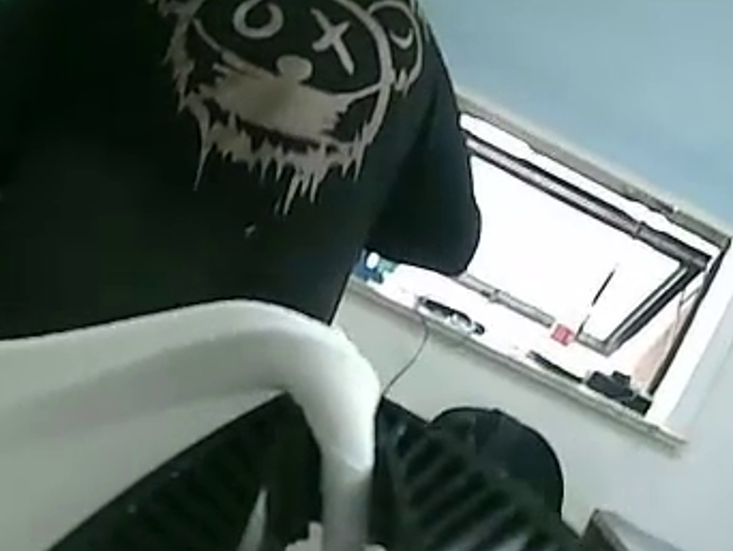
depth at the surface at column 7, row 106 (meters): 1.007
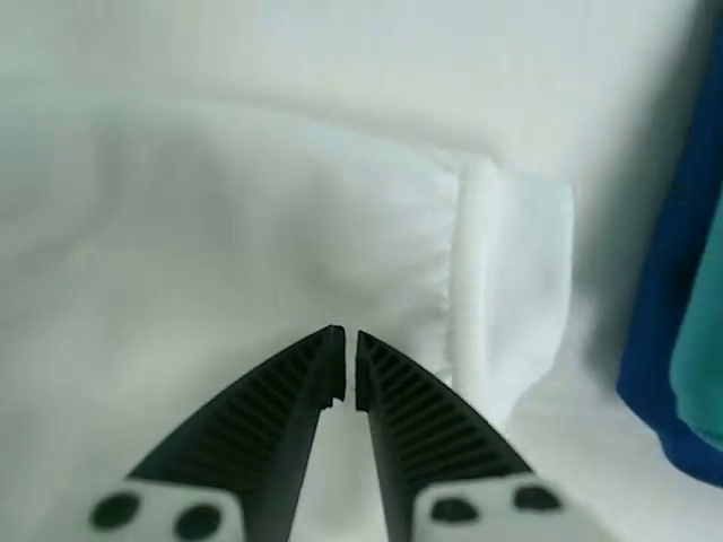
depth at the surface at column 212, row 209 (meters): 0.140
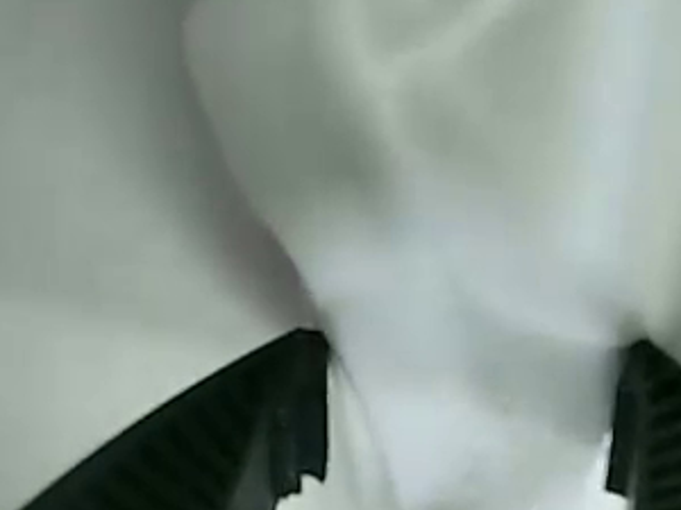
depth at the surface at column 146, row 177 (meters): 0.108
